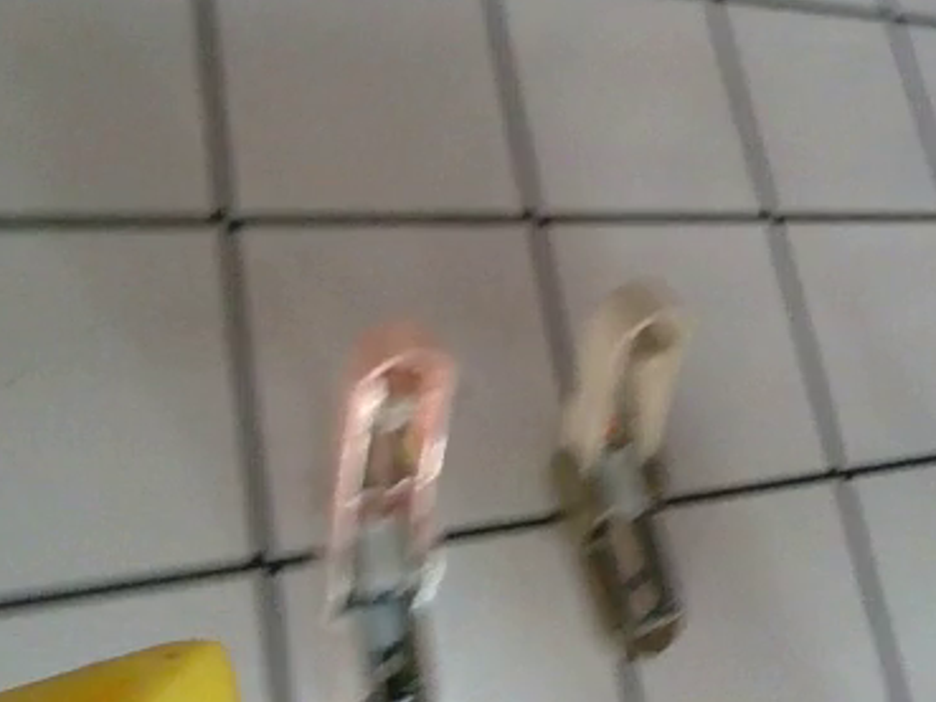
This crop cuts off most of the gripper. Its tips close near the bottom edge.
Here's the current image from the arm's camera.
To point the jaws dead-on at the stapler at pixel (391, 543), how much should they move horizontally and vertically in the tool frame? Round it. 0.05 m to the left, then 0.09 m down
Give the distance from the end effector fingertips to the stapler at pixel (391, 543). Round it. 0.17 m
